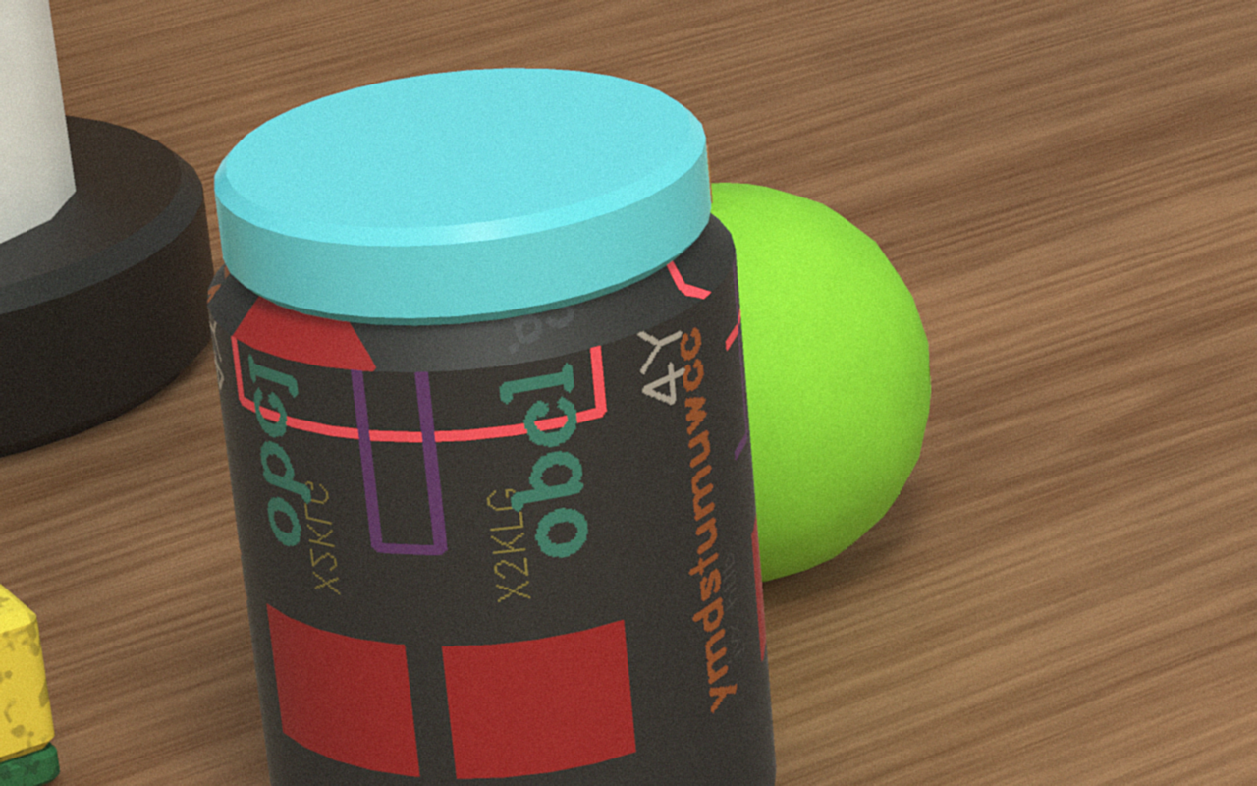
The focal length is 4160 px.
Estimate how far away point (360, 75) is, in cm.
102.5
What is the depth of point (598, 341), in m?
0.595
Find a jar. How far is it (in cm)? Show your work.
Position in the image: (491, 439)
Edge pixels: (228, 458), (748, 418)
Size in pixels = sqrt((748 - 228)**2 + (458 - 418)**2) = 522 px
True size ~ 7.8 cm
Depth = focal length * true size / size in pixels = 4160 * 7.8 / 522 = 62.2 cm
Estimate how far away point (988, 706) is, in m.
0.688
